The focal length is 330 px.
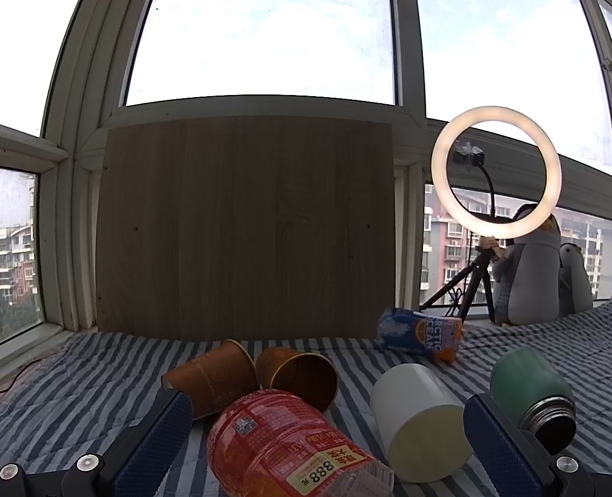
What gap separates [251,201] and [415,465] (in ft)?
1.542

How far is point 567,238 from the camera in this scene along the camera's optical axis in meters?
0.757

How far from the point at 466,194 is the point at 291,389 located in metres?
0.535

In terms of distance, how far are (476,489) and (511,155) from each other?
70.1 centimetres

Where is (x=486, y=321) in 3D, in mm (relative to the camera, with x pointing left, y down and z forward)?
(-418, 159, 673)

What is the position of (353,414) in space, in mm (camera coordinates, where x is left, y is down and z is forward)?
(-48, 169, 308)

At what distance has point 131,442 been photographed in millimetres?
70

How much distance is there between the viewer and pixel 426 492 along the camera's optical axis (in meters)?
0.184

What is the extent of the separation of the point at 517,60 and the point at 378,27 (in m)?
0.437

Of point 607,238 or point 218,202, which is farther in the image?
point 607,238

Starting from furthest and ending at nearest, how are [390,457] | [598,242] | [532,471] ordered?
1. [598,242]
2. [390,457]
3. [532,471]

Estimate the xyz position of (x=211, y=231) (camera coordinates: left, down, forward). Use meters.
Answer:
(0.162, -0.031, 0.551)

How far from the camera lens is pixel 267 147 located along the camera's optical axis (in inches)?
22.45

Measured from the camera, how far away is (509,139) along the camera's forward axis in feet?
2.107

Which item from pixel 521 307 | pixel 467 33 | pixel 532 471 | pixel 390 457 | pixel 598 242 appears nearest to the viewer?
pixel 532 471

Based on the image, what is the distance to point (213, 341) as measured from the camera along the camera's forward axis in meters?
0.539

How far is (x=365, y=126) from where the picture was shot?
591 millimetres

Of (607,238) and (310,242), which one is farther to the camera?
(607,238)

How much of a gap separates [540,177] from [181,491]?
0.899 m

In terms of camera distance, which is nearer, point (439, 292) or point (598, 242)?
point (439, 292)

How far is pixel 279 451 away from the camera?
14.8cm

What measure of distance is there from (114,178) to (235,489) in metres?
0.573

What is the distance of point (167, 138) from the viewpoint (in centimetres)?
55.5
